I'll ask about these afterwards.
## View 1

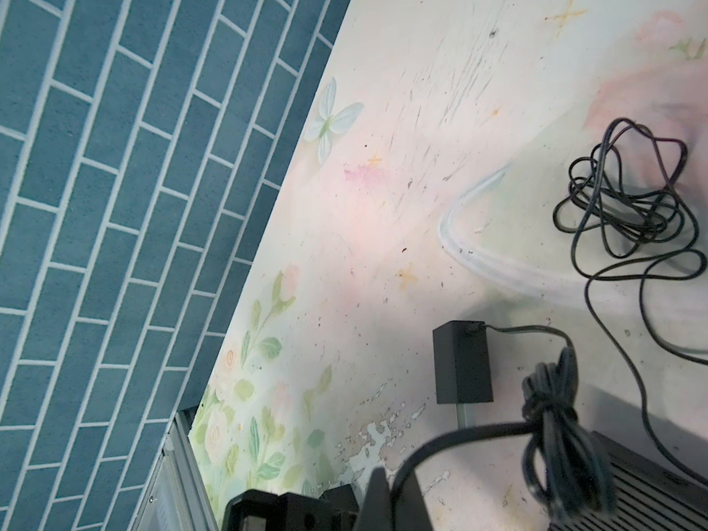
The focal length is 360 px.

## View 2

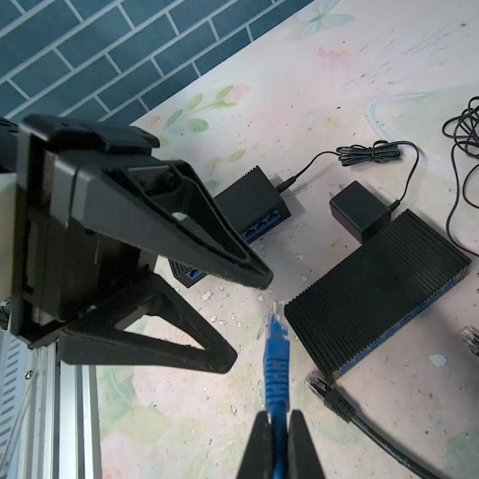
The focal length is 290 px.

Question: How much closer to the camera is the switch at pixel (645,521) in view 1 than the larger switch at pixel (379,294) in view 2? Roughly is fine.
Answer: 8 centimeters

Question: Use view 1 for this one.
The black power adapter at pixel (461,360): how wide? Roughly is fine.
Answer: 4 centimeters

